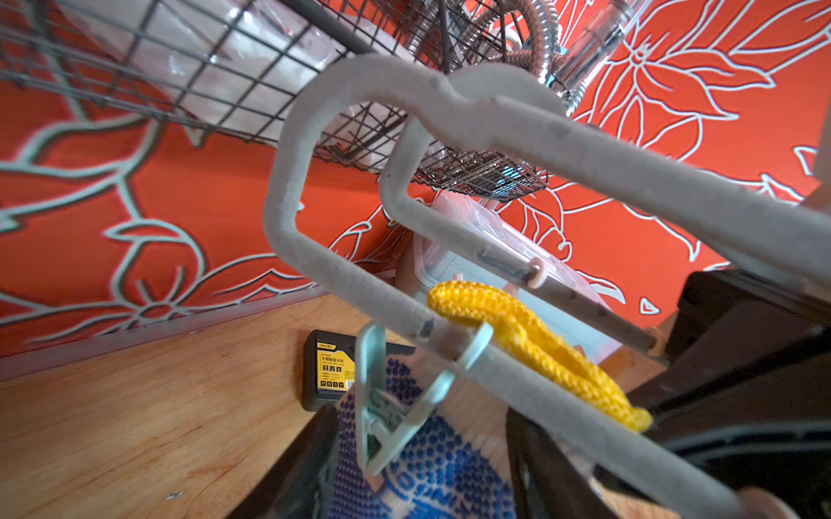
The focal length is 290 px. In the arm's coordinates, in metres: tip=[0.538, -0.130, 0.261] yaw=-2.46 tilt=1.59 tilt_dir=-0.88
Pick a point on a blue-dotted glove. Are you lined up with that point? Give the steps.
Blue-dotted glove: pixel (431, 467)
Where the gripper would land, going straight down: (420, 415)
Gap right in the image: about 0.008 m
Gap up in the image: about -0.009 m
Image right, in the arm's axes = (cos(yaw), sin(yaw)) = (cos(-2.46), sin(-2.46)) = (-0.777, -0.630)
Image up, in the arm's axes = (-sin(yaw), cos(yaw)) = (0.630, -0.777)
Move = gap right * image right + gap up * image up = 0.008 * (-0.777, -0.630) + (-0.009) * (0.630, -0.777) = (-0.012, 0.002) m
Target = tip + move = (0.538, -0.130) + (-0.012, 0.002) = (0.526, -0.128) m
Length of the move = sqrt((-0.012)^2 + 0.002^2) = 0.012 m
Lined up (within 0.02 m)? 0.012 < 0.02, so yes
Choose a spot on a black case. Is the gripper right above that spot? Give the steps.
Black case: pixel (329, 368)
Where the gripper would land, going straight down: (420, 415)
Gap right in the image: about -0.002 m
Gap up in the image: about 0.188 m
Image right, in the arm's axes = (cos(yaw), sin(yaw)) = (cos(-2.46), sin(-2.46)) = (-0.777, -0.630)
Image up, in the arm's axes = (-sin(yaw), cos(yaw)) = (0.630, -0.777)
Move = gap right * image right + gap up * image up = -0.002 * (-0.777, -0.630) + 0.188 * (0.630, -0.777) = (0.120, -0.145) m
Target = tip + move = (0.538, -0.130) + (0.120, -0.145) = (0.658, -0.275) m
Length of the move = sqrt(0.120^2 + (-0.145)^2) = 0.188 m
Lined up (within 0.02 m)? 0.188 >= 0.02, so no
